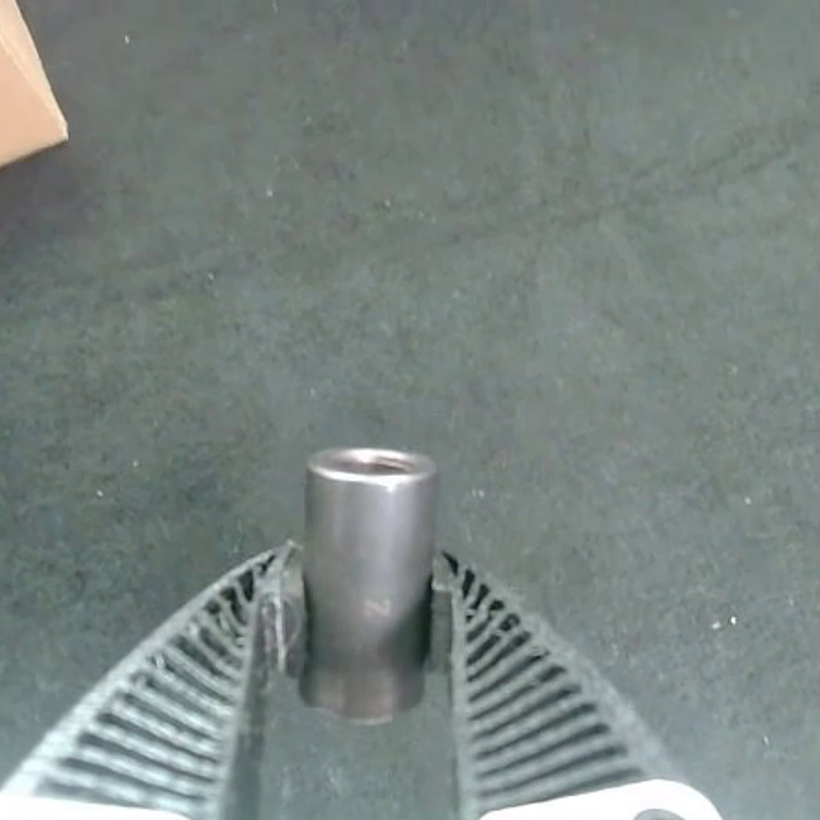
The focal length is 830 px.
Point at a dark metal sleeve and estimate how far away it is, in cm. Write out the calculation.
Pixel: (369, 577)
Edge pixels: (304, 582), (429, 588)
Span in pixels = sqrt((429 - 304)^2 + (588 - 582)^2) = 125 px
True span ≈ 1.8 cm
Distance from the camera = focal length * true span / span in pixels = 830 * 1.8 / 125 = 12.0 cm
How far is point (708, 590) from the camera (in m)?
0.19
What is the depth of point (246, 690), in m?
0.10
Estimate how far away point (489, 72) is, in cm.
23.5
